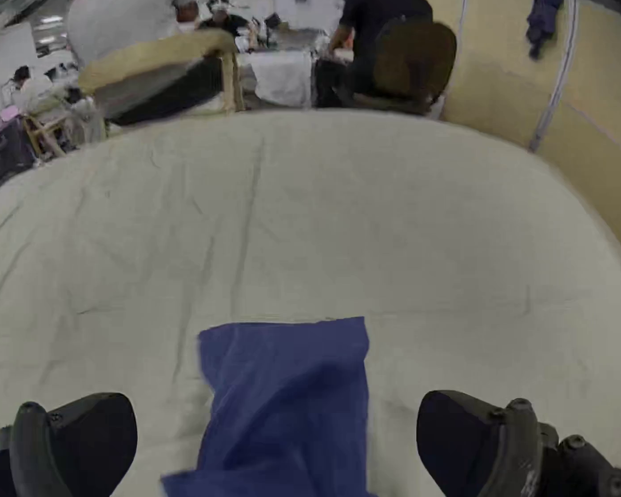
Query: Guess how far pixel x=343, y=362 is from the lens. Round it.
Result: 13 centimetres
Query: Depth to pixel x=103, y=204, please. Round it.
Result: 26 centimetres
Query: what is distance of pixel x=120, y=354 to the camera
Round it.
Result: 14 centimetres
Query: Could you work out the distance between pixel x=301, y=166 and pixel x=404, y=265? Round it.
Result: 18 centimetres
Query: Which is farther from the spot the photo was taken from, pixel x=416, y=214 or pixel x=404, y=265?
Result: pixel x=416, y=214
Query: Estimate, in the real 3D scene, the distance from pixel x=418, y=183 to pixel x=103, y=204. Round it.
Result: 42 centimetres
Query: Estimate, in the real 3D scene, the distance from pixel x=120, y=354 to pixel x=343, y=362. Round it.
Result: 16 centimetres
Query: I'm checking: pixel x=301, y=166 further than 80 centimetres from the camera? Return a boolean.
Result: false
